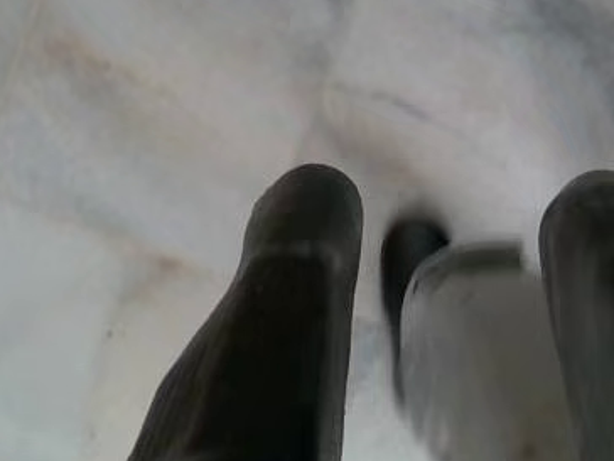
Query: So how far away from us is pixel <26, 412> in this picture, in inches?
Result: approx. 28.9 inches
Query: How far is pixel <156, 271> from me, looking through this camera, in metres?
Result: approx. 0.696 metres
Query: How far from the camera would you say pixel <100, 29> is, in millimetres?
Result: approx. 666 millimetres
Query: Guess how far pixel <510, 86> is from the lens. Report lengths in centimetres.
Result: approx. 63.8 centimetres
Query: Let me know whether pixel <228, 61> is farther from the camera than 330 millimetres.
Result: yes
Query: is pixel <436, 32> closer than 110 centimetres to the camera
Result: yes
